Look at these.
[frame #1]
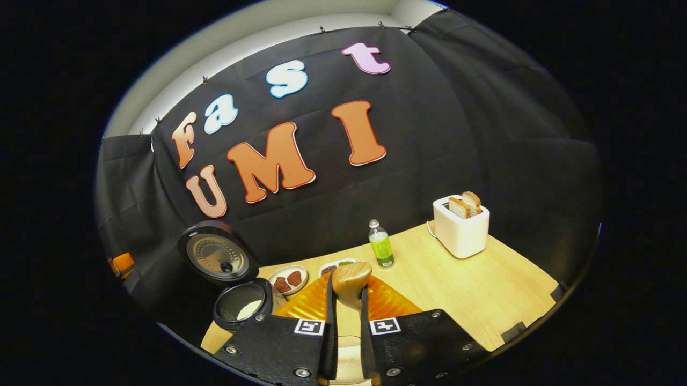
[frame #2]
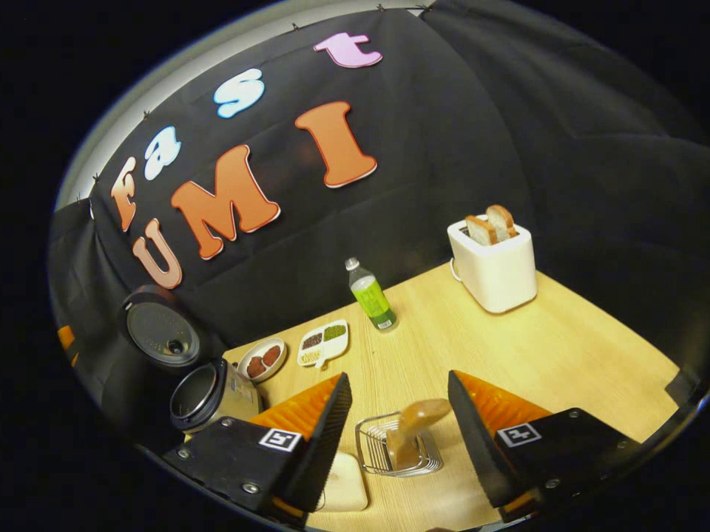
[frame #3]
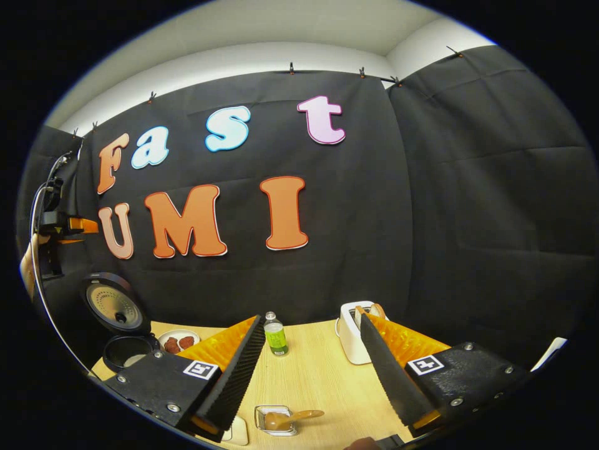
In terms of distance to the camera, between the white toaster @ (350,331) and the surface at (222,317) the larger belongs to the surface at (222,317).
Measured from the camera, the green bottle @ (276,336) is 20.5 inches away.
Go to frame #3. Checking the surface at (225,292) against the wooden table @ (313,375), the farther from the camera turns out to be the surface at (225,292).
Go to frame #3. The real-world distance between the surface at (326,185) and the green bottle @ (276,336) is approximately 25.2 inches.
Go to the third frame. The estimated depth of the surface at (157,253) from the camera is 28.0 inches.
